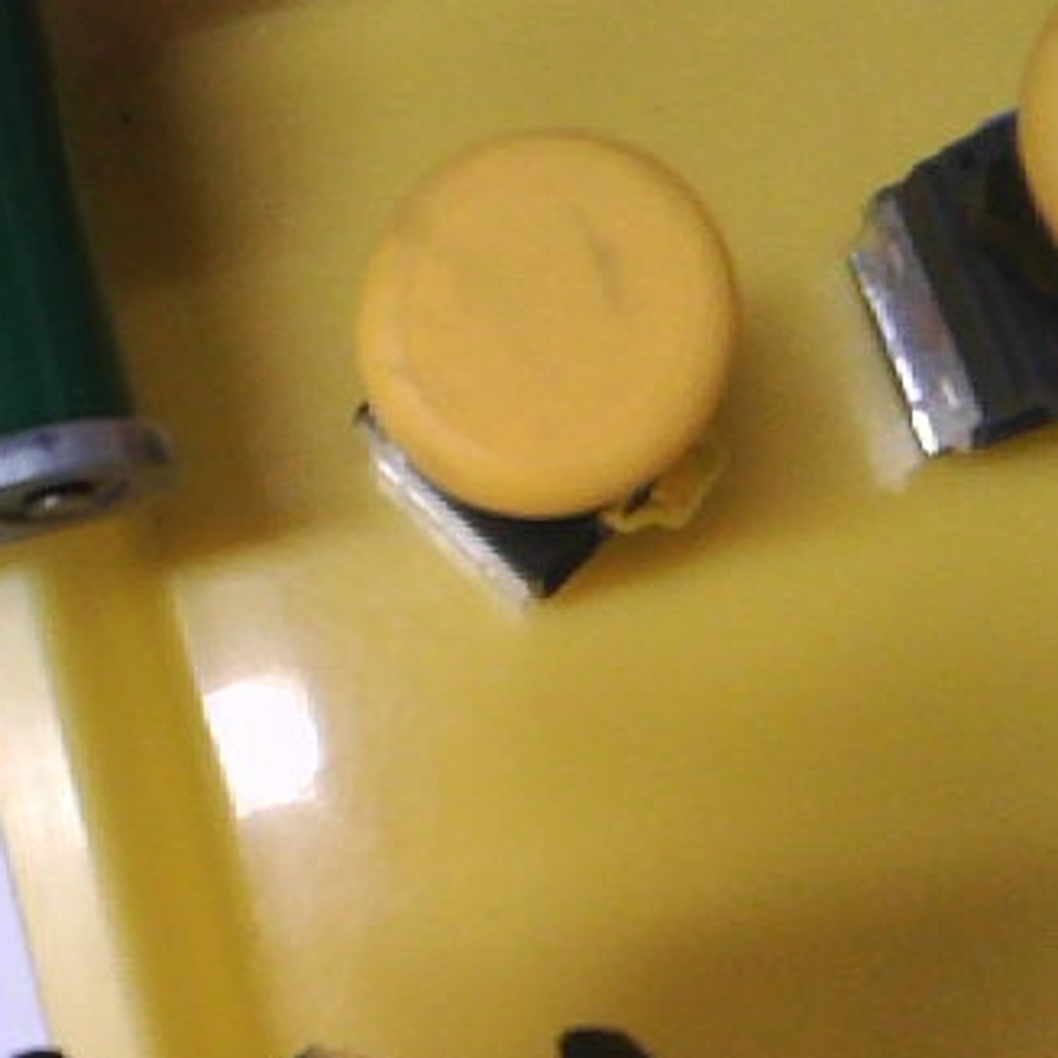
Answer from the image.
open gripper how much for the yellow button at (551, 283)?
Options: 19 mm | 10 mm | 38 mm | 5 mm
38 mm
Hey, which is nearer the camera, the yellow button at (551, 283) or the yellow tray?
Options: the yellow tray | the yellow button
the yellow button
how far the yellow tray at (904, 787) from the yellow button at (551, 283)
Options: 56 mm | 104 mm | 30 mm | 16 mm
104 mm
